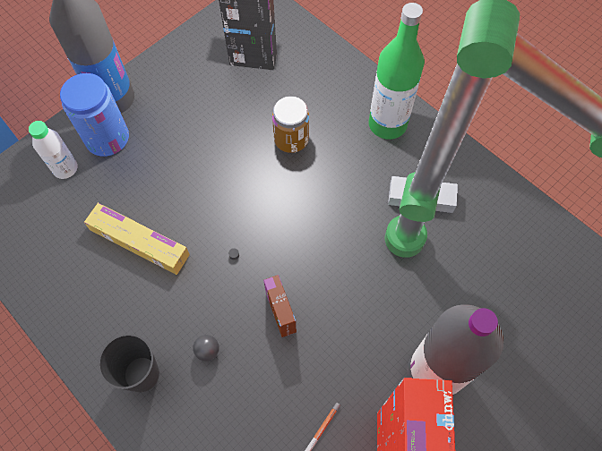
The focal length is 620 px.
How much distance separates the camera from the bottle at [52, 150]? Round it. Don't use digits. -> One hundred nine centimetres.
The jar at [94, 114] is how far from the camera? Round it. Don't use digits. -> One hundred seven centimetres.
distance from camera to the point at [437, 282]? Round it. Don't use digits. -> One hundred eight centimetres.
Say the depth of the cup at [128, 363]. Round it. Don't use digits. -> One hundred two centimetres.
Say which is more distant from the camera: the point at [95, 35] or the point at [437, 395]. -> The point at [95, 35].
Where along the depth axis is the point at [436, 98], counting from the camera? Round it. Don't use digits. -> Two hundred nineteen centimetres.
